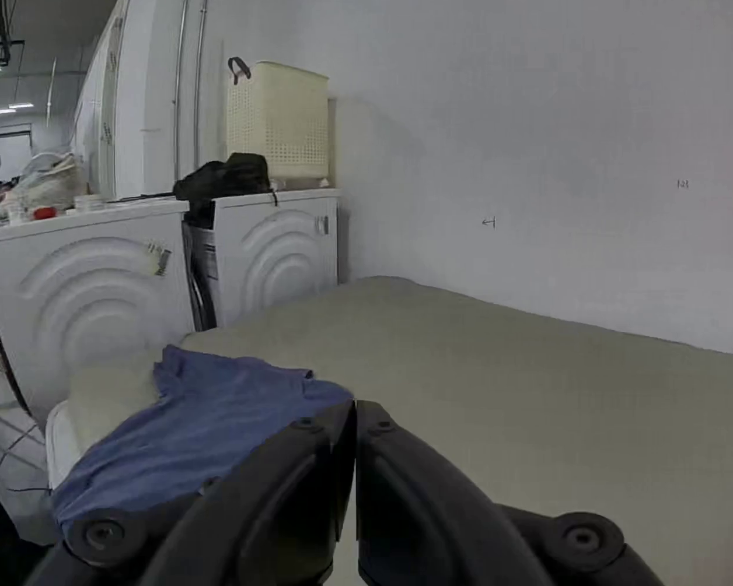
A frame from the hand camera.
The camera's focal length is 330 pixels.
1. Is the point at 208,250 further back in the scene than the point at 364,115?
No.
2. What is the distance between the camera and the point at 590,421? Answer in a sentence.
The point at 590,421 lies at roughly 47.8 cm from the camera.
3. What depth would a depth sensor at the camera report for the point at 208,218? Answer in a sentence.
The point at 208,218 is at a depth of 88.3 cm.
4. In terms of distance to the camera, which is greater: the point at 543,73 or the point at 159,51? Answer in a sentence.
Ranking the point at 543,73 and the point at 159,51 by depth, the farther comes out as the point at 159,51.
